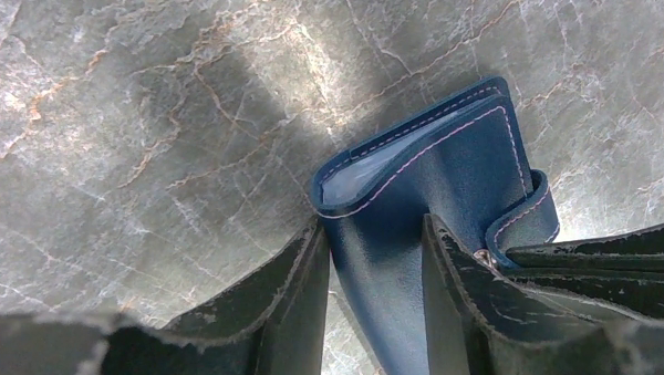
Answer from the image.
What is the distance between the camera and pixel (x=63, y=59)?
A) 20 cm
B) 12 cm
B) 12 cm
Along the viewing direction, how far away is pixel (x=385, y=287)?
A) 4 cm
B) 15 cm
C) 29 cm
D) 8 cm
B) 15 cm
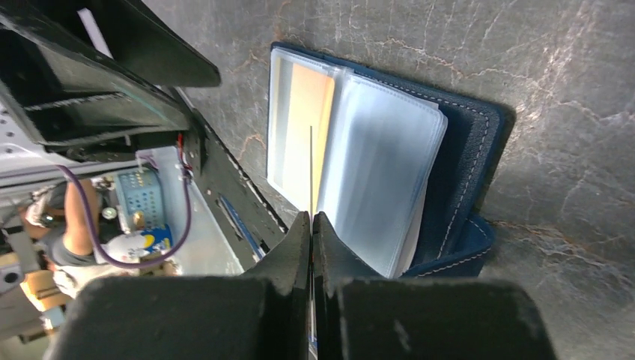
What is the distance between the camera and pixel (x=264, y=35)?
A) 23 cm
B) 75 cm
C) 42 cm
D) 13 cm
A) 23 cm
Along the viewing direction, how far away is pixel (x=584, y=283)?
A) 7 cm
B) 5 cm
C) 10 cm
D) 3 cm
C) 10 cm
